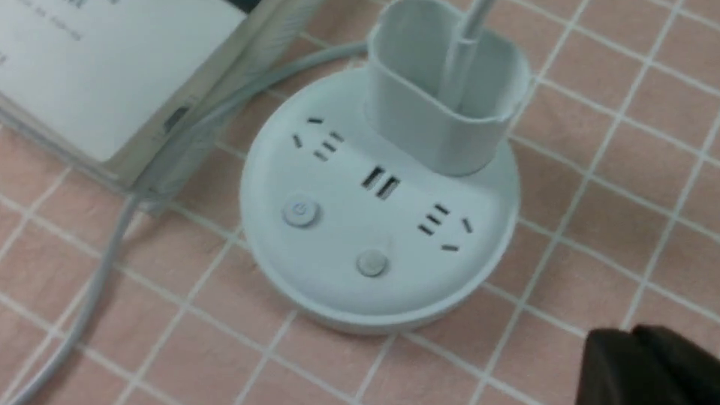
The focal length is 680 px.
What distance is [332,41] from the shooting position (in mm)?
394

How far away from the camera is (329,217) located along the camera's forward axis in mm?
321

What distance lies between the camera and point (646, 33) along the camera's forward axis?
0.396 meters

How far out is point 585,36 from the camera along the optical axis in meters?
0.395

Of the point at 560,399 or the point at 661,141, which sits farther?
the point at 661,141

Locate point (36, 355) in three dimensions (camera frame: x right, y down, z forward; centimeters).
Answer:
(-15.4, 7.3, 33.0)

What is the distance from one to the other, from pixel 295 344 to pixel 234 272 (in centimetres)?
4.8

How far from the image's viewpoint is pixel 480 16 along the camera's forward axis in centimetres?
27.0

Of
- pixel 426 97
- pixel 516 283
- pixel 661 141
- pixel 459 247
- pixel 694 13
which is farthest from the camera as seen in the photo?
pixel 694 13

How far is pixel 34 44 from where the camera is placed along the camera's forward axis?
34.6 centimetres

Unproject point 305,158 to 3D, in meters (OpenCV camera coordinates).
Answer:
(-0.026, -0.021, 0.332)

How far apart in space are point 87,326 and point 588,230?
0.255m

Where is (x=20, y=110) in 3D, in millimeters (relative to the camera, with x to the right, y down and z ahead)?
(-166, -45, 340)

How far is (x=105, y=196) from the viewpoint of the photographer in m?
0.358

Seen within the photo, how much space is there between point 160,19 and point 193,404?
0.632 feet

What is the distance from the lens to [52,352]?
331 mm

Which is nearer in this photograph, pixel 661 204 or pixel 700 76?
pixel 661 204

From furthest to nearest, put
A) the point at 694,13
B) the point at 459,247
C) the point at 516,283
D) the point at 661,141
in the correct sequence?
the point at 694,13 > the point at 661,141 > the point at 516,283 > the point at 459,247

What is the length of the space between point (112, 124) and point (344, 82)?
0.115 metres

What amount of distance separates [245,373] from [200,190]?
0.324 feet

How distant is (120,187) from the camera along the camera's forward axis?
1.132 ft

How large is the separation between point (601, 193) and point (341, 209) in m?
0.143

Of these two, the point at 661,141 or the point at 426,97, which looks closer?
the point at 426,97
